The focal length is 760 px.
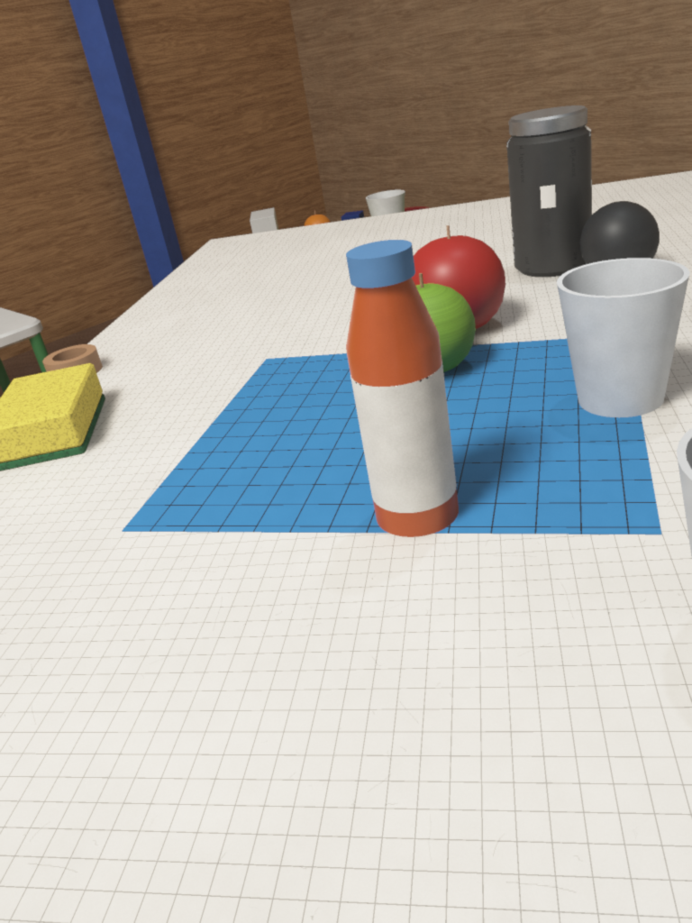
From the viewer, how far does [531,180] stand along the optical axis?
2.242ft

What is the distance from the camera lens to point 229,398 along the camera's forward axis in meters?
0.595

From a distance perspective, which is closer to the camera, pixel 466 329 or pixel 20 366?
pixel 466 329

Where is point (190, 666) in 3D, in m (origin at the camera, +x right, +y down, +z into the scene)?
(-0.069, 0.090, 0.334)

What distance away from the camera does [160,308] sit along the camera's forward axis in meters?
0.861

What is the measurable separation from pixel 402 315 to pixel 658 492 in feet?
0.542

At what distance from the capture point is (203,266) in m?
1.011

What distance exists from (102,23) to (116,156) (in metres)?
0.475

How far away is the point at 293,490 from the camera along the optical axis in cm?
45.2

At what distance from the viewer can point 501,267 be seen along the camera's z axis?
60.4cm

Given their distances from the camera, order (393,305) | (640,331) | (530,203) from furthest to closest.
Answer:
(530,203) → (640,331) → (393,305)

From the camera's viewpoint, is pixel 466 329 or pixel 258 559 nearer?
pixel 258 559

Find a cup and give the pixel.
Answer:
(623, 332)

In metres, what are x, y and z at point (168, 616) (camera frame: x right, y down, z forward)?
(-0.086, 0.075, 0.368)

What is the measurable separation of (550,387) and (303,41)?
3718 mm

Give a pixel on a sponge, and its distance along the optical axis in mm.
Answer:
[49, 415], 535 mm

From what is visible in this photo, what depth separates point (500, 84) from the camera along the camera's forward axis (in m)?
3.007

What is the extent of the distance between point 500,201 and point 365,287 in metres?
0.796

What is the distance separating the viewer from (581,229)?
702 millimetres
